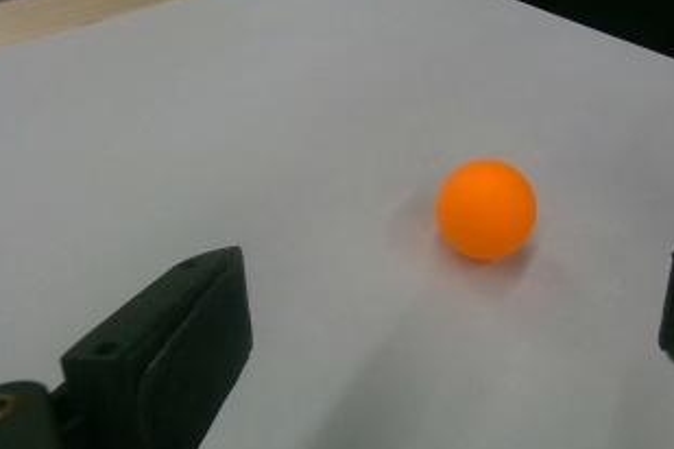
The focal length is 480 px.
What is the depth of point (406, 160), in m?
0.24
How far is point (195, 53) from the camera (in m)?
0.28
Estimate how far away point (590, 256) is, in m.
0.21
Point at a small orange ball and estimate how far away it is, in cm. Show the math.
Position in the image: (485, 210)
Edges: (485, 160), (485, 262)
Apparent size = 262 - 160 = 102 px
Actual size ≈ 4.0 cm
Depth = focal length * actual size / apparent size = 480 * 4.0 / 102 = 18.8 cm
